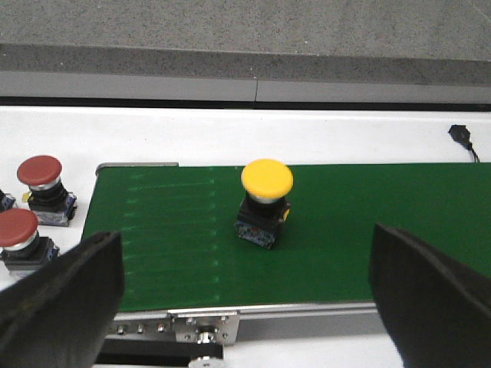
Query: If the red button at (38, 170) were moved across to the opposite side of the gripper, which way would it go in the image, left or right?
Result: right
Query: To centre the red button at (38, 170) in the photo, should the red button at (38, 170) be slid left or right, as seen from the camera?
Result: right
